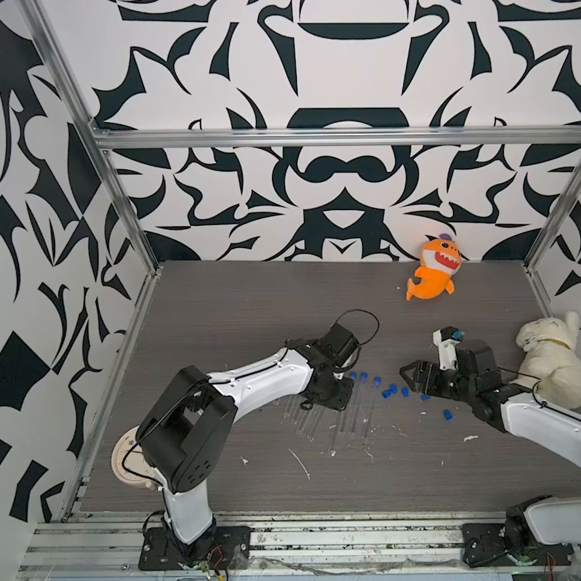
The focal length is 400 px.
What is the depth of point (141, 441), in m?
0.492
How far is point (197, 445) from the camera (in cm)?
47.0
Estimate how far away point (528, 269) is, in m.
1.275
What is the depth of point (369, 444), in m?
0.882
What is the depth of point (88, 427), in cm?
95.6
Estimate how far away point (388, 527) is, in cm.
78.6
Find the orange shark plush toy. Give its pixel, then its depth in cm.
(441, 258), 114.2 cm
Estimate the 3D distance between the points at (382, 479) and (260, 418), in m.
0.302
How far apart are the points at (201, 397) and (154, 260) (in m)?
0.888
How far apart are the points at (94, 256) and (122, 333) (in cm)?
24.2
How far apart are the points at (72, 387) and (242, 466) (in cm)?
42.7
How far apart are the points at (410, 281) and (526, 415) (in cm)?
59.0
